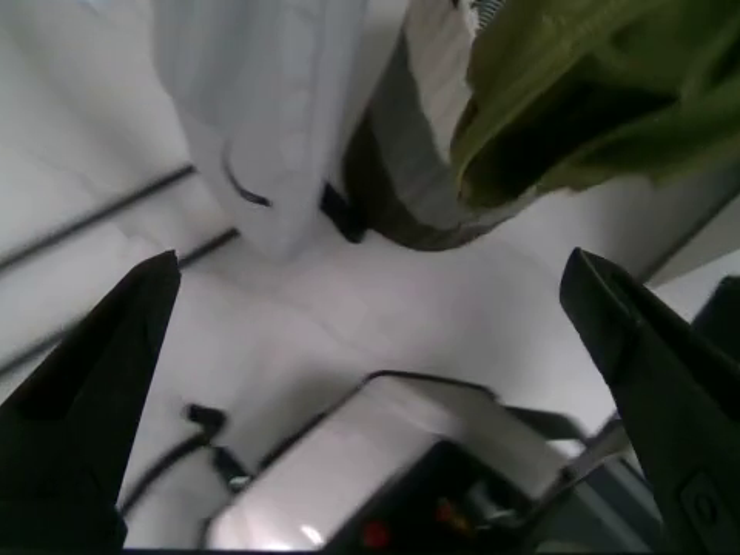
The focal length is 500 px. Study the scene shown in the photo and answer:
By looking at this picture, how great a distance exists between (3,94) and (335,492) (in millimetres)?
857

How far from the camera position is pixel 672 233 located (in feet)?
3.894

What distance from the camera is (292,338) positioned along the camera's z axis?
31.45 inches

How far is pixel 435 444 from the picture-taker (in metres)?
0.576

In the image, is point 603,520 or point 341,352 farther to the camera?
point 341,352

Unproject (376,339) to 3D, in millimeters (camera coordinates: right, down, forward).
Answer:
(9, 105, 844)

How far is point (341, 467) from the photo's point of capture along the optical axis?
0.532m

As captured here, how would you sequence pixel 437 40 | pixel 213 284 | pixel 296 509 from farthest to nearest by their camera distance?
pixel 213 284, pixel 437 40, pixel 296 509

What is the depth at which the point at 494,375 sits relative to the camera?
35.12 inches

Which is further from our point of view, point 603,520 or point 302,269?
point 302,269

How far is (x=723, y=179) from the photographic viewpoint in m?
1.327

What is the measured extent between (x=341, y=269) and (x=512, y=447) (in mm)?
418

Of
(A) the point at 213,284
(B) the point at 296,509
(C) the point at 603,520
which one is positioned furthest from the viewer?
(A) the point at 213,284

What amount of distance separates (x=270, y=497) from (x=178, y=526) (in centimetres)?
25.2

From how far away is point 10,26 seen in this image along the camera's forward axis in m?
0.865

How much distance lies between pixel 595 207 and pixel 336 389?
73.0 centimetres

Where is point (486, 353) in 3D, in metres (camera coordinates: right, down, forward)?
(0.202, 0.135, 0.903)

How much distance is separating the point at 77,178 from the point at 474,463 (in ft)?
2.441

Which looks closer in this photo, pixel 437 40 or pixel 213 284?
pixel 437 40

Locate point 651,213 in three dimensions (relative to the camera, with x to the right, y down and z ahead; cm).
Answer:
(63.7, -14.5, 119.1)

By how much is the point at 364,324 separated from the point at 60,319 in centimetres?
46.9

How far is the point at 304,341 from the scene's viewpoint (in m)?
0.803

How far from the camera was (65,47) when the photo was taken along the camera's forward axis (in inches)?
34.93
